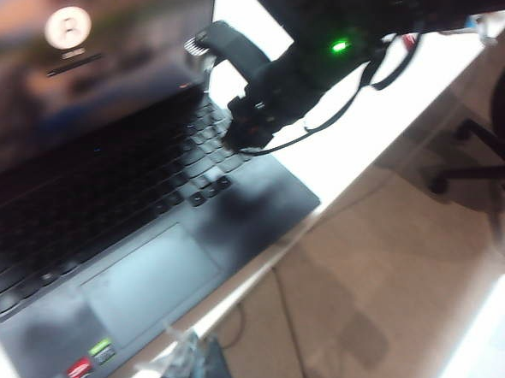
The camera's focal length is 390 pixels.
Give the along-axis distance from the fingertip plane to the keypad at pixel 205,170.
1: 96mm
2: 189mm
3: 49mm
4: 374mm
4
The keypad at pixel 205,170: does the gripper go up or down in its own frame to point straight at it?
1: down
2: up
1
